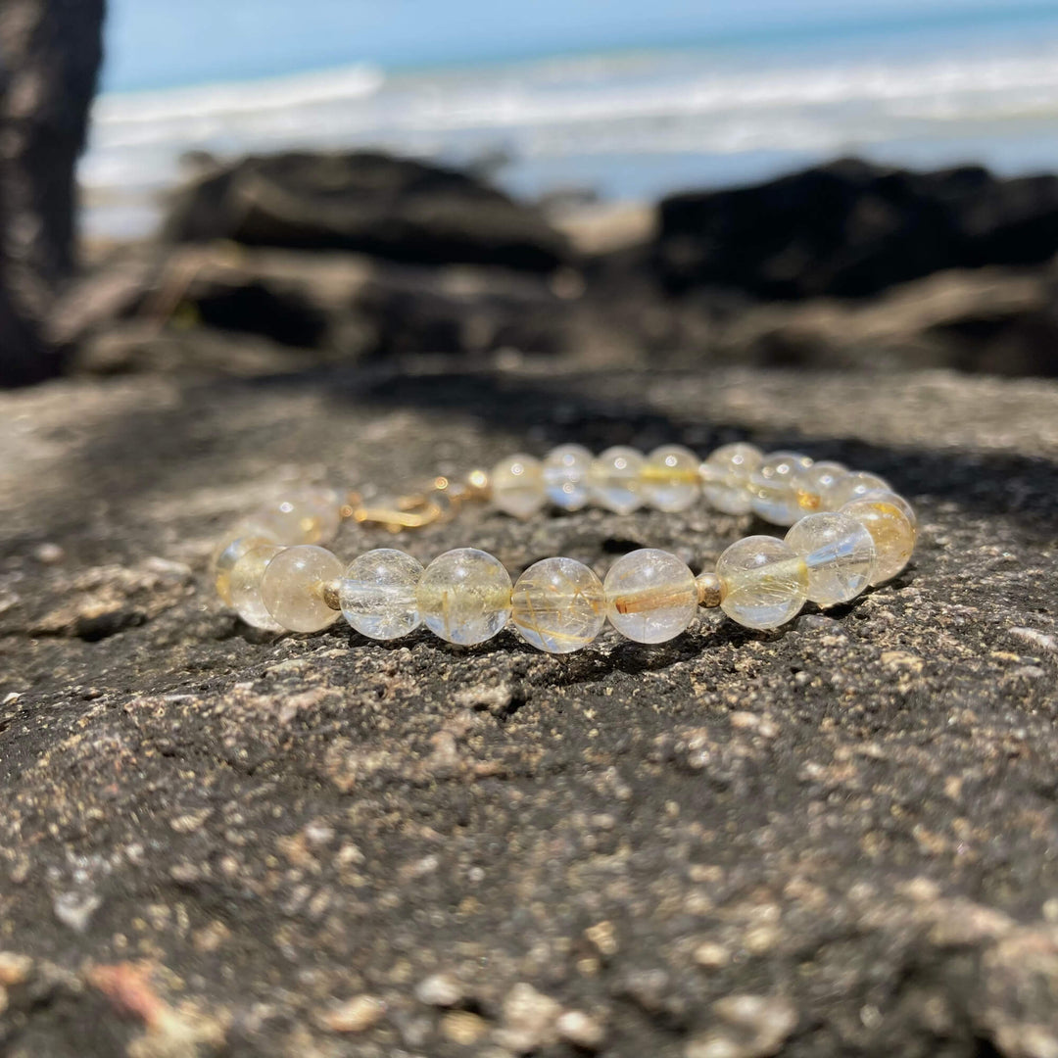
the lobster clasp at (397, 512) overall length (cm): 1.1
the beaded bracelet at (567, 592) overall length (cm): 6.4
